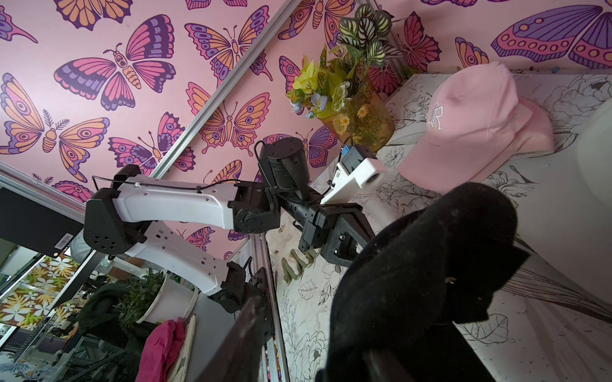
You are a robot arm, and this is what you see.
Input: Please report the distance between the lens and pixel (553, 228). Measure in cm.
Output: 27.3 cm or so.
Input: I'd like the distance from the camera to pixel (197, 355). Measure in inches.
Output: It's about 26.0 in away.
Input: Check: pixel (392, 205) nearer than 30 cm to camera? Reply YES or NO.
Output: NO
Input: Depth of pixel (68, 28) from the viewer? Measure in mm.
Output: Approximately 514 mm.
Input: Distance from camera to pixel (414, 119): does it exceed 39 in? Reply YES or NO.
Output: NO
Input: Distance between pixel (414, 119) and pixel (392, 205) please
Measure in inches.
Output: It's about 9.7 in.
